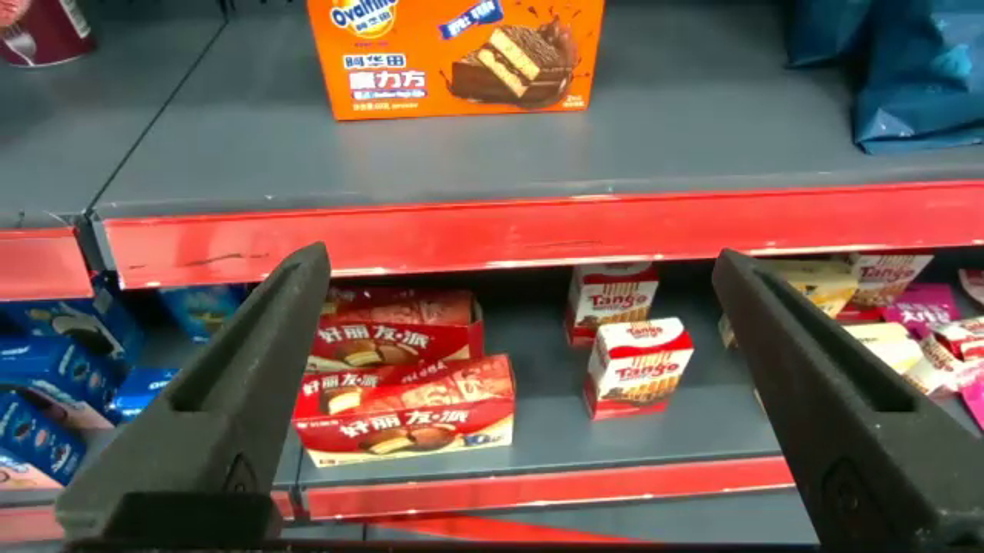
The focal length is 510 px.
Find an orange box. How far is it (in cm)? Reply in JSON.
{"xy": [425, 59], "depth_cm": 32.3}
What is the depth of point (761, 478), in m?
0.640
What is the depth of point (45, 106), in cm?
36.8
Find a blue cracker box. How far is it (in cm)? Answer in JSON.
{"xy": [66, 381], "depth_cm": 56.9}
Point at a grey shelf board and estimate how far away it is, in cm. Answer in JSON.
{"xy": [704, 122], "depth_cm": 34.6}
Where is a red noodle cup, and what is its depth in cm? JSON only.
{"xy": [46, 33], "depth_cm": 39.7}
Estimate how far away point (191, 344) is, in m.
0.707
